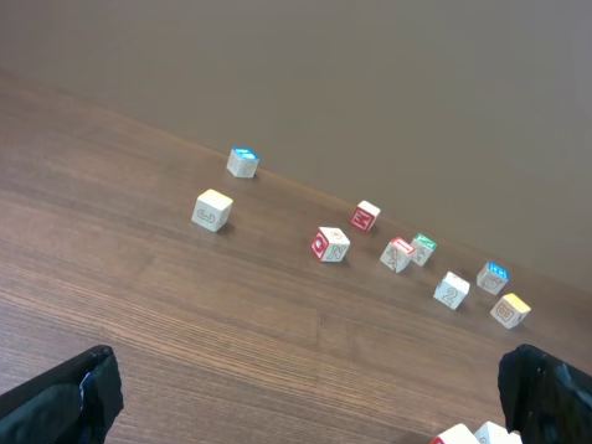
Query: Does the airplane-marked cube near (212, 205) surpass 0.9 inches in width? Write 1 for yes and 0 for no.
Result: 1
Query: Distance of the airplane-marked cube near (212, 205) from the lens?
Result: Around 17 inches.
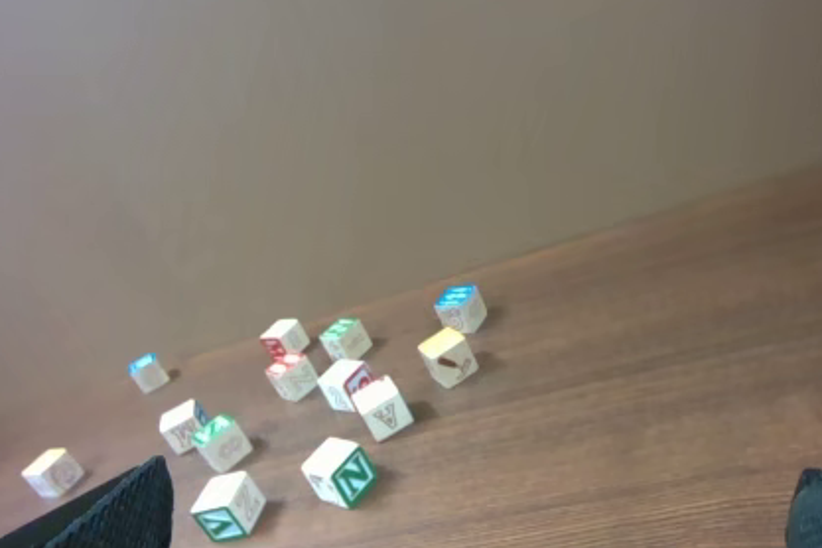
Query: Does the numbered cube near (340, 472) surpass 4 inches in width? Write 1 for yes and 0 for no.
Result: 0
Query: Distance of the numbered cube near (340, 472) from the lens?
Result: Around 16 inches.
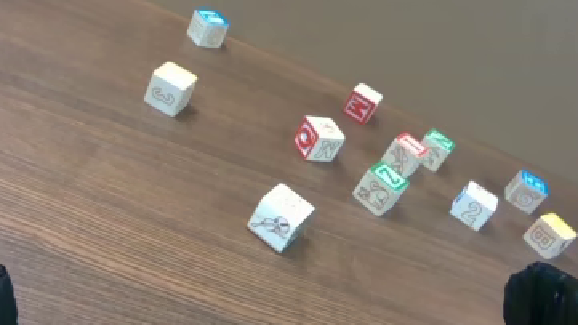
Query: Distance of the numbered cube near (280, 216) from the lens?
Result: Around 14 inches.
